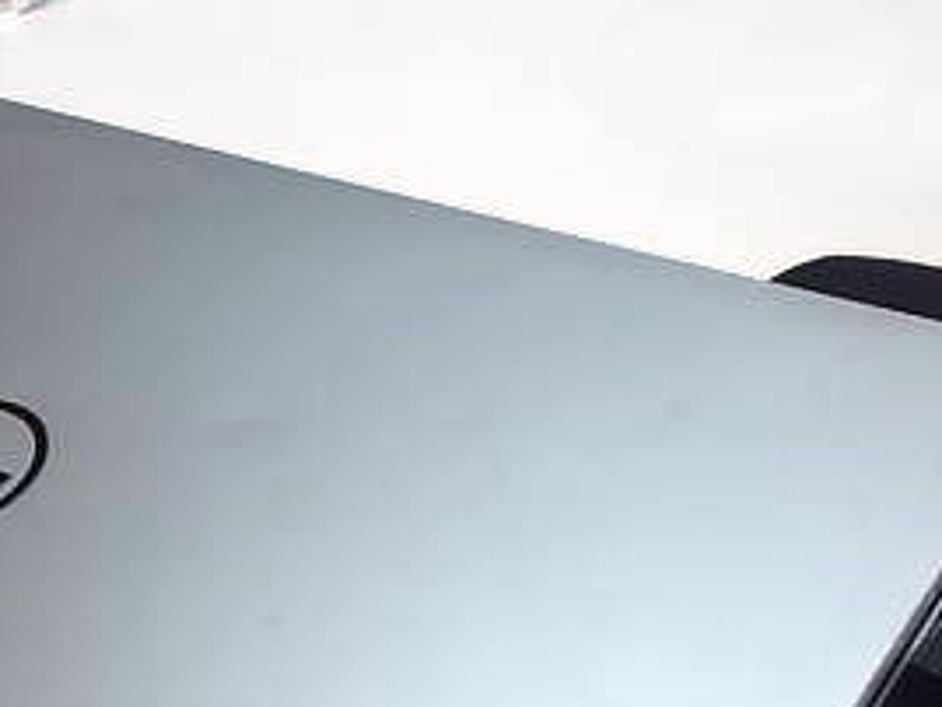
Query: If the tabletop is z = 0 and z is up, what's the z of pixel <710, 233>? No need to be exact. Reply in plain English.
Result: Pixel <710, 233> is 0mm above the tabletop.
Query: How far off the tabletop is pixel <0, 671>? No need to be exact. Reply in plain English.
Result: Pixel <0, 671> is 19mm above the tabletop.
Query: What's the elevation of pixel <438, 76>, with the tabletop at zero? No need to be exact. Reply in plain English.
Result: Pixel <438, 76> is 0mm above the tabletop.
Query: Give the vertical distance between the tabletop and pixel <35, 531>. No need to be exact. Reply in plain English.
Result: Pixel <35, 531> is 20mm above the tabletop.
